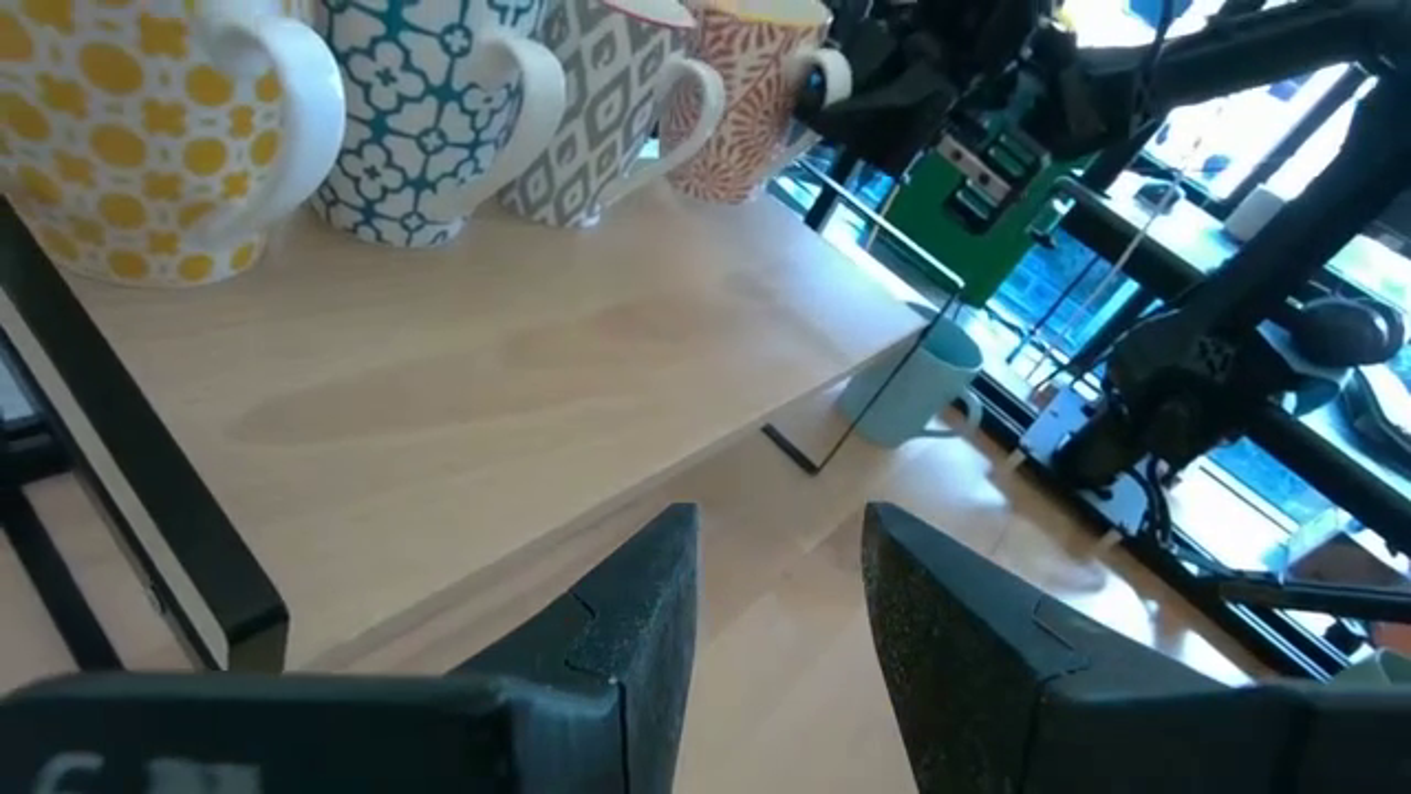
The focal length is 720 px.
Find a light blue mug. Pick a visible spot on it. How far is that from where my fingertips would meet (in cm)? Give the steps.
Where the fingertips would meet: at (778, 530), depth ≈ 11.0 cm
Light blue mug: at (938, 373), depth ≈ 54.8 cm
Forward = object depth − fingertip depth = 54.8 − 11.0 = 43.8 cm
Right of the fingertips ≈ 16.3 cm
Down from the fingertips ≈ -4.3 cm
Straight-line distance = √(forward² + right² + down²) = √(43.8² + 16.3² + (-4.3)²) = 46.9 cm
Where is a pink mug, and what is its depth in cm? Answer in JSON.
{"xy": [757, 40], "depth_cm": 33.3}
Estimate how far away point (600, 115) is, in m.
0.305
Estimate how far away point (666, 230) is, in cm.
40.0
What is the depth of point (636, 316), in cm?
32.3
